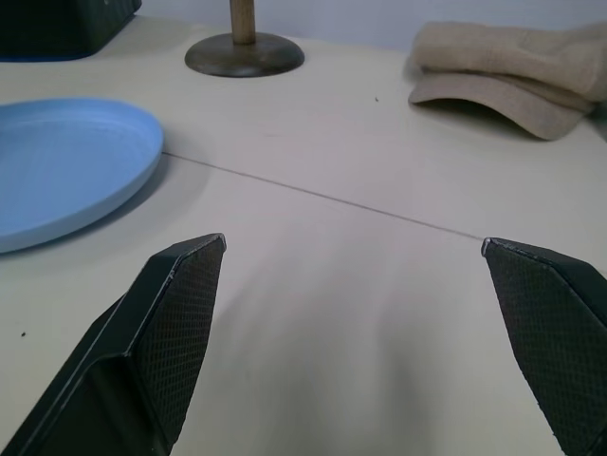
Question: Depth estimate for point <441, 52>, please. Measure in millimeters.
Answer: 365 millimeters

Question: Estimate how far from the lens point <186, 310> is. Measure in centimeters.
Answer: 7.5 centimeters

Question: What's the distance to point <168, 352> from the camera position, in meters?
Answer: 0.067 meters

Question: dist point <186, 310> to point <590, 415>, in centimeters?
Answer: 7.5 centimeters

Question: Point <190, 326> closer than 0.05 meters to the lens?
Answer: No

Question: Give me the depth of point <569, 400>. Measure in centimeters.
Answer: 6.8 centimeters

